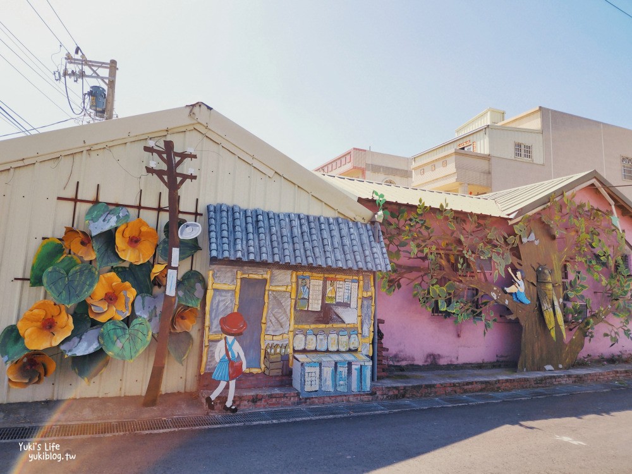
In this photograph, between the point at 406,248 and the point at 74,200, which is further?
the point at 406,248

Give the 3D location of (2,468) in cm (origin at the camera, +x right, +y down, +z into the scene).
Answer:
(-370, 273, 502)

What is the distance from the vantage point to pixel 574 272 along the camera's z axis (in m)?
12.5

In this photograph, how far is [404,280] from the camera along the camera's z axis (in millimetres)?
11047

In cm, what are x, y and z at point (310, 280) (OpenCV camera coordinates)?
(-11, 88, 862)

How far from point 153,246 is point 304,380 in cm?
368

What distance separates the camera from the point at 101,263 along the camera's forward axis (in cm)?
715

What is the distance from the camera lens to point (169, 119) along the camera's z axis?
8047mm

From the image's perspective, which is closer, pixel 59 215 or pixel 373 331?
pixel 59 215

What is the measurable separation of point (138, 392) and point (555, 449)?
6.91m

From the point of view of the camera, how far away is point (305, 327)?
8.53 m

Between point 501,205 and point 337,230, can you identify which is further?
point 501,205

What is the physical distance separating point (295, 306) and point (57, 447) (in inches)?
172

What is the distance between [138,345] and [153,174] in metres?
2.88

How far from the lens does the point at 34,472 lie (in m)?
5.02

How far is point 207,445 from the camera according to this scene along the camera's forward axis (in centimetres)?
594

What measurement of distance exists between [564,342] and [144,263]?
11.3 m

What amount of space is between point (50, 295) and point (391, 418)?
620 centimetres

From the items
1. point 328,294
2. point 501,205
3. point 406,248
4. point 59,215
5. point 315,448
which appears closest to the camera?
point 315,448

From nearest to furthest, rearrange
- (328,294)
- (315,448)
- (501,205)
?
(315,448)
(328,294)
(501,205)

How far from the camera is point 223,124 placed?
331 inches

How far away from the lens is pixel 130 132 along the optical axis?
25.5 feet

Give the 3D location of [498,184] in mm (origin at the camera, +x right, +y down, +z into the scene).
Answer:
(11401, -3300, 26656)
